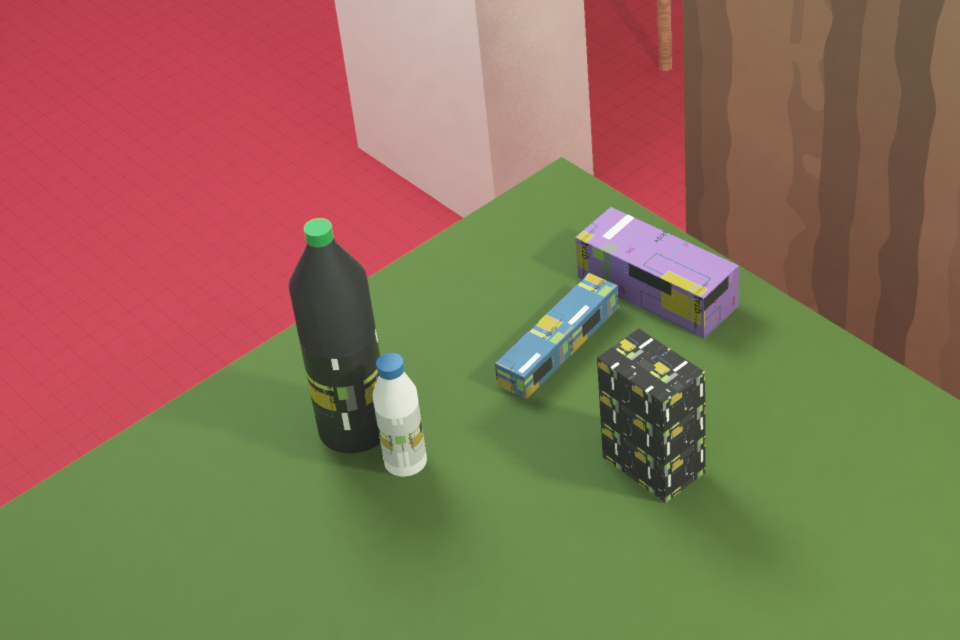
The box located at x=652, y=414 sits 2.05m from the camera.
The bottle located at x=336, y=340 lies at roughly 2.10m from the camera.
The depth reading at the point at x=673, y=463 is 2.09m.
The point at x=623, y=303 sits 2.37m from the camera.
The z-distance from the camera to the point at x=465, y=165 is 3.61m.
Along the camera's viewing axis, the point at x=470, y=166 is 3.59m out.
